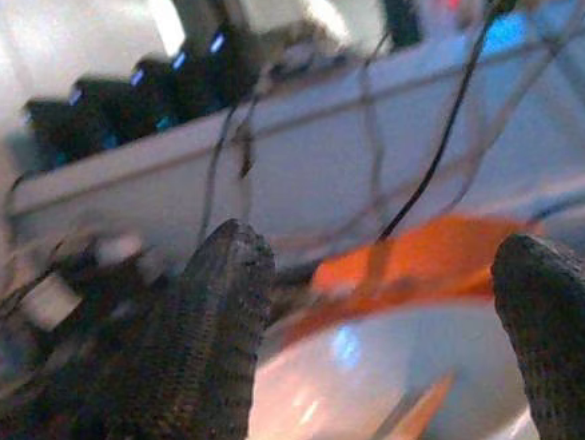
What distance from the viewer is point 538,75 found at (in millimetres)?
553

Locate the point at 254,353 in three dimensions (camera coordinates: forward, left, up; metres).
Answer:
(0.089, 0.006, -0.022)

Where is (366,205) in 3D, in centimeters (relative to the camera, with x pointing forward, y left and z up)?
(63.2, -8.7, 1.7)

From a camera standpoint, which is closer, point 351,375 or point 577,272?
point 577,272

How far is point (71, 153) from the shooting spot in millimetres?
794

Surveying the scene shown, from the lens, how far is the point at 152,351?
0.223ft

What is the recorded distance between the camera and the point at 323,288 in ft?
1.475

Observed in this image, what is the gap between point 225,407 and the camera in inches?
2.82

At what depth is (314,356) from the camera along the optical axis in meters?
0.319

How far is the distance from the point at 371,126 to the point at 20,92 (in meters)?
0.577

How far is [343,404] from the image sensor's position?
29.9 centimetres

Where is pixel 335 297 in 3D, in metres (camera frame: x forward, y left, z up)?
(0.436, -0.035, -0.062)

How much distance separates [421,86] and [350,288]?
0.873ft

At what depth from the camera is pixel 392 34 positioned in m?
0.647

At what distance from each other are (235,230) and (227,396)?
0.033 meters

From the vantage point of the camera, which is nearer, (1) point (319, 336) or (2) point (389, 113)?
(1) point (319, 336)

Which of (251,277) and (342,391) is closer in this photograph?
(251,277)

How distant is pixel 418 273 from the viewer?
505mm

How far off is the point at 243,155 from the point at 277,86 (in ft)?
0.335

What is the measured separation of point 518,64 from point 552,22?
0.052m

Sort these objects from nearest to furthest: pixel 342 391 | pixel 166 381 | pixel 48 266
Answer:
pixel 166 381
pixel 342 391
pixel 48 266

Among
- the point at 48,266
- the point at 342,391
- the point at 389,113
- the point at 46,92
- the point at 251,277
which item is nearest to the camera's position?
the point at 251,277

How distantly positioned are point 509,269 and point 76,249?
2.284 feet
